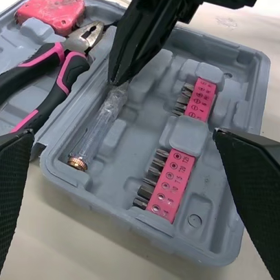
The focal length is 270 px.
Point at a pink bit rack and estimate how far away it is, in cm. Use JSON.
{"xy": [176, 176], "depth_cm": 16.1}
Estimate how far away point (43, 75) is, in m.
0.221
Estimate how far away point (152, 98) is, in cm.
21.1
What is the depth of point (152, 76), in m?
0.218
